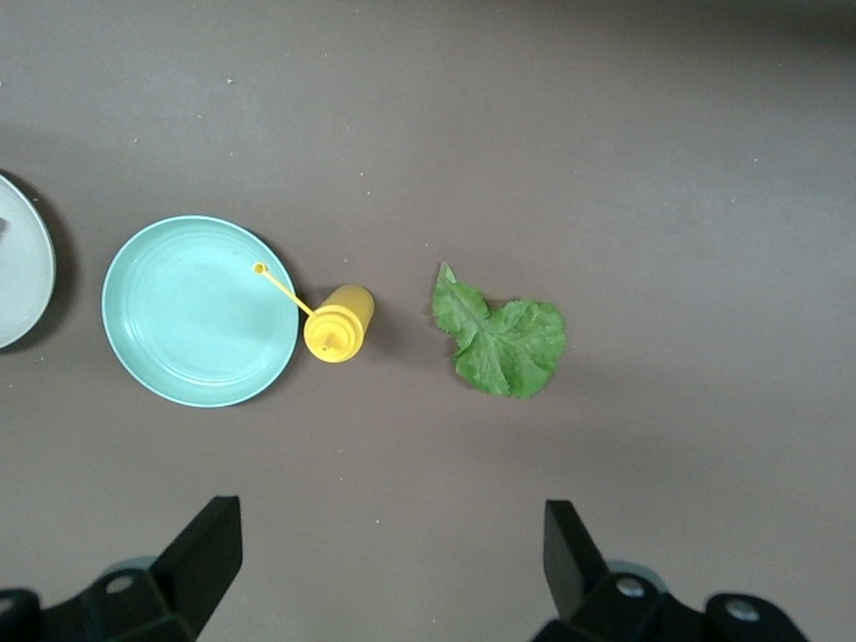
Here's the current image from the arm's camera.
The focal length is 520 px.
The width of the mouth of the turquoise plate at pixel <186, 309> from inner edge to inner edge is 18.3cm.
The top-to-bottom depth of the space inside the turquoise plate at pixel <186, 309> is 1.9cm.
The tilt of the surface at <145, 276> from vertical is 73°.
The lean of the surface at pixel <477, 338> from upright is 84°.
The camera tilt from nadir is 11°.
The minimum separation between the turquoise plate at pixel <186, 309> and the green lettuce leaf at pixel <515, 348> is 14.0cm.
